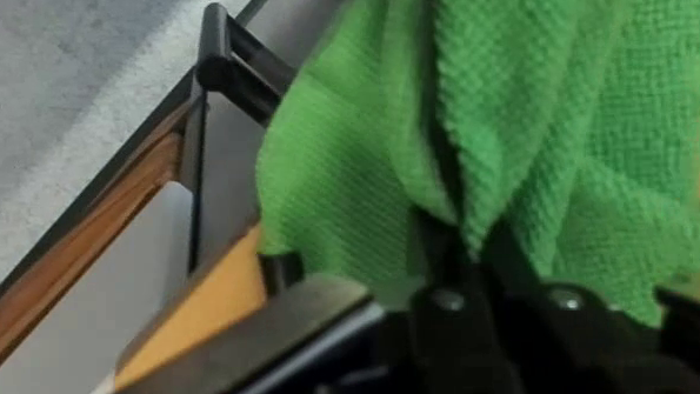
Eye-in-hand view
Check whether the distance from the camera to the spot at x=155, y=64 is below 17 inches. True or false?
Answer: False.
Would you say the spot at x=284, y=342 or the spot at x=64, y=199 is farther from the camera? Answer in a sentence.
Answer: The spot at x=64, y=199 is further away.
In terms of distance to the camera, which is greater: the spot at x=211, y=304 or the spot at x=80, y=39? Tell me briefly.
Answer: The spot at x=80, y=39, by depth.
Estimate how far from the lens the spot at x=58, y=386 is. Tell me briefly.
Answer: About 11.4 inches.
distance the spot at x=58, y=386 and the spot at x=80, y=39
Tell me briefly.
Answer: 19.7 inches
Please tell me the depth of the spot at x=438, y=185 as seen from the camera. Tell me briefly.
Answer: 6.4 inches or so.
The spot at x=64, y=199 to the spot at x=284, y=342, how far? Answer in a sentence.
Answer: It's about 27.3 inches.
